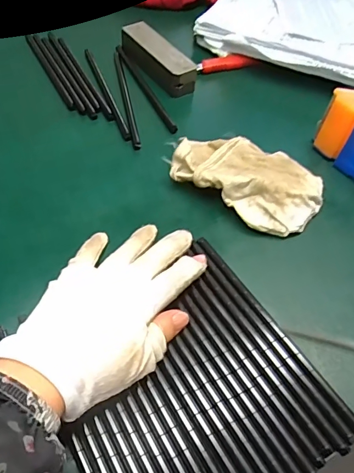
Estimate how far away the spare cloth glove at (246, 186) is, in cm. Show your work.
Endpoints: (182, 138), (312, 218)
Actual size ≈ 13.9 cm
Size in pixels = √((312 − 182)² + (218 − 138)²) = 153 px
Focal length ≈ 410 px
Depth = focal length × actual size / size in pixels = 410 × 13.9 / 153 = 37.2 cm
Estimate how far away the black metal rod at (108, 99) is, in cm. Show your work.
Endpoints: (86, 49), (129, 140)
Actual size ≈ 11.5 cm
Size in pixels = √((129 − 86)² + (140 − 49)²) = 101 px
Depth = focal length × actual size / size in pixels = 410 × 11.5 / 101 = 46.7 cm
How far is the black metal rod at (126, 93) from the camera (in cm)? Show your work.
Endpoints: (115, 51), (137, 149)
Actual size ≈ 11.3 cm
Size in pixels = √((137 − 115)² + (149 − 51)²) = 100 px
Depth = focal length × actual size / size in pixels = 410 × 11.3 / 100 = 46.3 cm
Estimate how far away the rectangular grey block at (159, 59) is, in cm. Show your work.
Endpoints: (122, 26), (193, 91)
Actual size ≈ 11.4 cm
Size in pixels = √((193 − 122)² + (91 − 26)²) = 96 px
Depth = focal length × actual size / size in pixels = 410 × 11.4 / 96 = 48.7 cm
